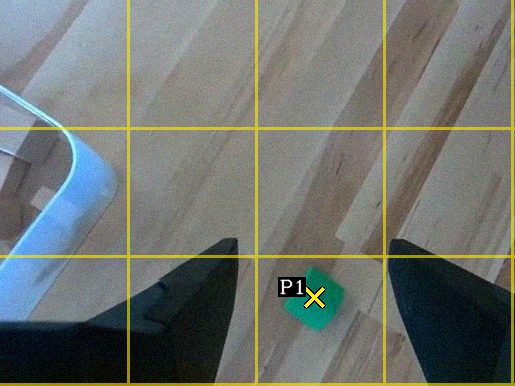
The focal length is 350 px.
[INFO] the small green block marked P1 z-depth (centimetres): 25.3
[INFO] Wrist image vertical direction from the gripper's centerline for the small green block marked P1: down
